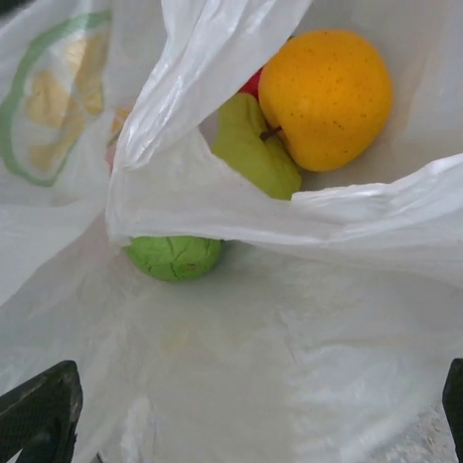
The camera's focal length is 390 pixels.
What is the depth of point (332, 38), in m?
0.222
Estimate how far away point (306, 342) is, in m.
0.238
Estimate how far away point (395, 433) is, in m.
0.198
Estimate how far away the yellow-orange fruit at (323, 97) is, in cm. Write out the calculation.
Real size: about 7.5 cm
Opposite edges: (282, 141), (372, 47)
Size in the image = sqrt((372 - 282)^2 + (141 - 47)^2) = 130 px
Distance from the camera = focal length * real size / size in the image = 390 * 7.5 / 130 = 22.5 cm
